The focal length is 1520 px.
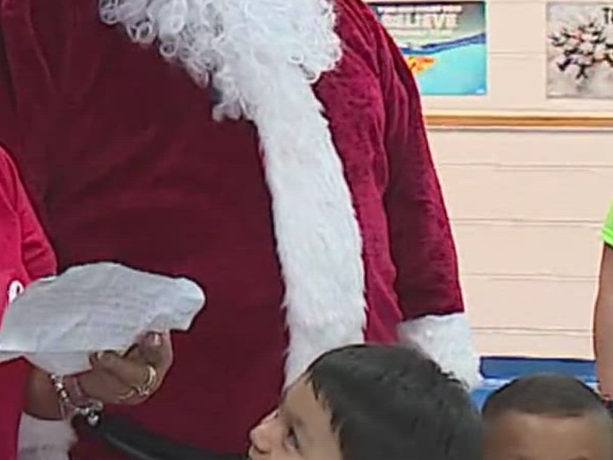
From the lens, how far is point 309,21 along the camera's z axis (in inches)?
79.8

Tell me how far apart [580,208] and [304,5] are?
3162mm

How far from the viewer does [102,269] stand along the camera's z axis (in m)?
1.22

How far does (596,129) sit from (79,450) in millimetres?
3356

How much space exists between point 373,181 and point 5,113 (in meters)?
0.50

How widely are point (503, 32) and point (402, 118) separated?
297 cm

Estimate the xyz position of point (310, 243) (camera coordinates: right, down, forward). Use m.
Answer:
(0.00, 0.02, 1.91)

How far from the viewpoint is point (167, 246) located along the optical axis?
1906 millimetres

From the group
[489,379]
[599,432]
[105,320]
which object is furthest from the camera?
[489,379]

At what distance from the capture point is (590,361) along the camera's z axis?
201 inches

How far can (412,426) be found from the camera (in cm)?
140

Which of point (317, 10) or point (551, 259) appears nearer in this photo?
point (317, 10)

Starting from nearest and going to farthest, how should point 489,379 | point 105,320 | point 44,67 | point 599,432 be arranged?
point 105,320 < point 599,432 < point 44,67 < point 489,379

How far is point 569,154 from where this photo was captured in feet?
16.5

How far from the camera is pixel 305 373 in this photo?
1.52m

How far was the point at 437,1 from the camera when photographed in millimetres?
5030

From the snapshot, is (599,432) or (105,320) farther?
(599,432)

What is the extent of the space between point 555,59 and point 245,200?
3.25m

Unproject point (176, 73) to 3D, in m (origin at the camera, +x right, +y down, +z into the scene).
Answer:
(-0.17, -0.20, 1.93)

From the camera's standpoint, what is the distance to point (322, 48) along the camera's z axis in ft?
6.61

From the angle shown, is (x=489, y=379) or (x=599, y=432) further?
(x=489, y=379)

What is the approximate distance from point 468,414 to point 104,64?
740 mm

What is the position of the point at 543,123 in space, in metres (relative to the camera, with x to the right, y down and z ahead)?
(0.77, -0.35, 5.02)
